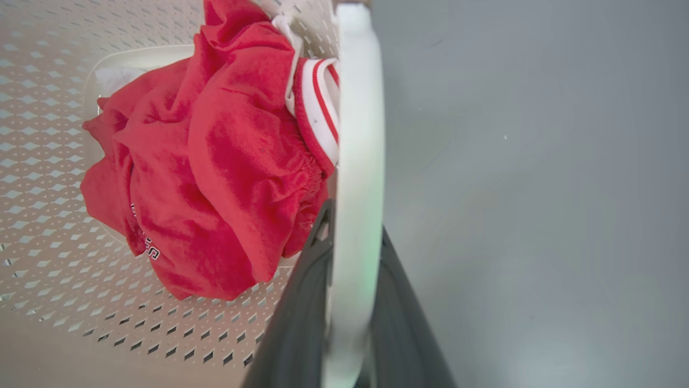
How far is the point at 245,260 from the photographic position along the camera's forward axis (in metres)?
0.191

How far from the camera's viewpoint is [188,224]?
0.190 metres

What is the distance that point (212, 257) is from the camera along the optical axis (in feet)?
0.621

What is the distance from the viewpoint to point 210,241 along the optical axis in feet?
0.625
